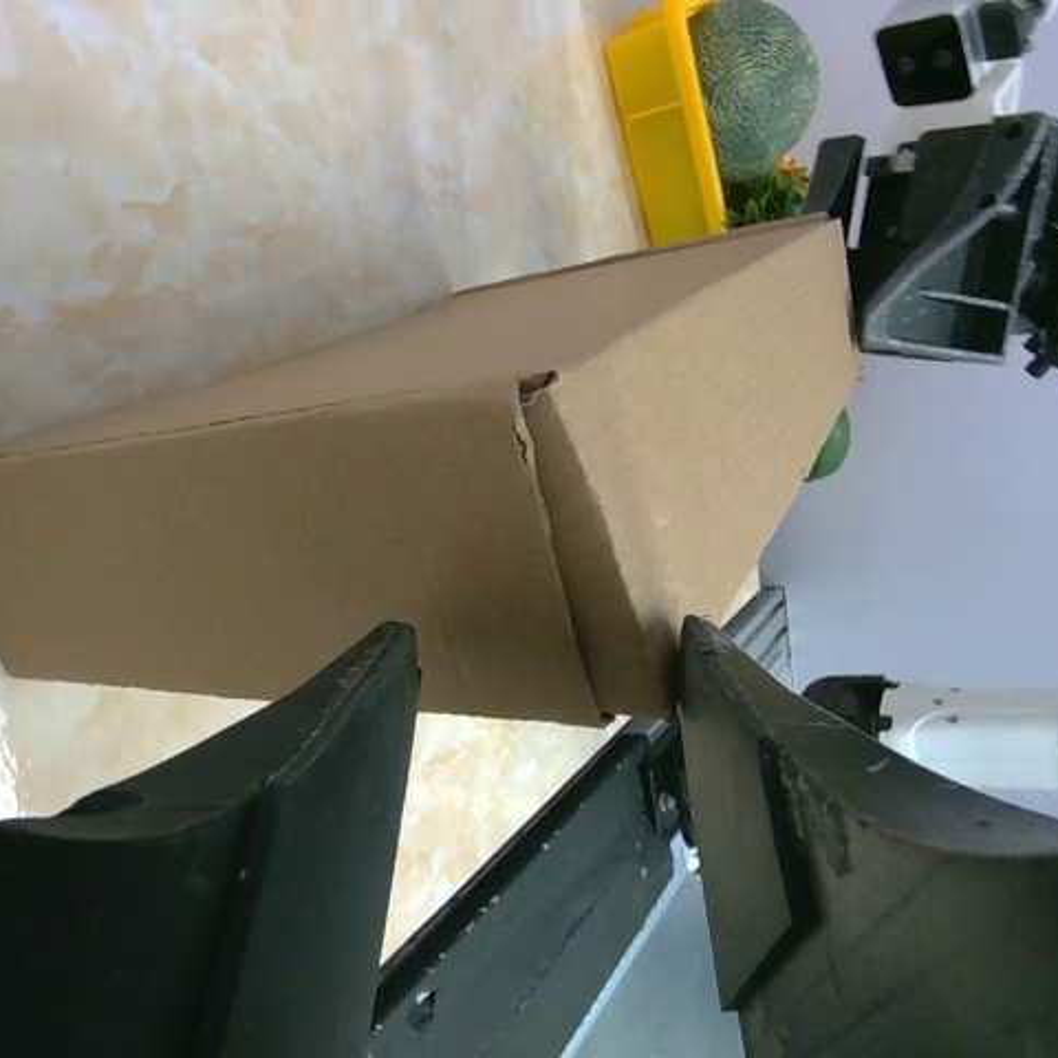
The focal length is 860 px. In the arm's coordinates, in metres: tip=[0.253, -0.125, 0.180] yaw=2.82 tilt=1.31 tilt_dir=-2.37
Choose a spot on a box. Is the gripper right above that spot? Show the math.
Box: pixel (543, 468)
Where the gripper would land: (543, 641)
Gap right in the image ≈ -0.016 m
Gap up in the image ≈ 0.026 m
Image right, in the arm's axes = (cos(yaw), sin(yaw)) = (cos(2.82), sin(2.82)) = (-0.949, 0.316)
Image up, in the arm's axes = (-sin(yaw), cos(yaw)) = (-0.316, -0.949)
Move = gap right · image right + gap up · image up = -0.016 · (-0.949, 0.316) + 0.026 · (-0.316, -0.949) = (0.007, -0.030) m
New position = tip + move = (0.253, -0.125) + (0.007, -0.030) = (0.260, -0.155) m
Distance to move = √(0.007² + (-0.030)²) = 0.031 m
Lined up (within 0.02 m)? 0.031 ≥ 0.02, so no
